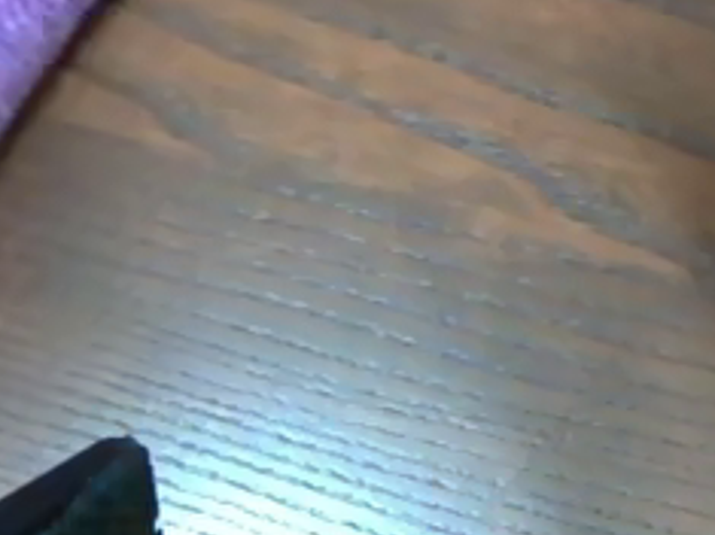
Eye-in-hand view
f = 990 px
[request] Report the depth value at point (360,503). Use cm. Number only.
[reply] 19.9
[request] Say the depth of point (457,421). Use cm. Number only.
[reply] 19.3
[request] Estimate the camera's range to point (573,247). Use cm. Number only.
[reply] 18.7
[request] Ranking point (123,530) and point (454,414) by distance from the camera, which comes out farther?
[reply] point (454,414)
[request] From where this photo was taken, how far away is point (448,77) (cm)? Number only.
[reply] 19.7
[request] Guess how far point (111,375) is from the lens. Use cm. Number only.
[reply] 21.9
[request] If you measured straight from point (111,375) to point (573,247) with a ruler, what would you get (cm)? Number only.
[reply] 10.0
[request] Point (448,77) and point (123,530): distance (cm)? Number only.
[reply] 12.5
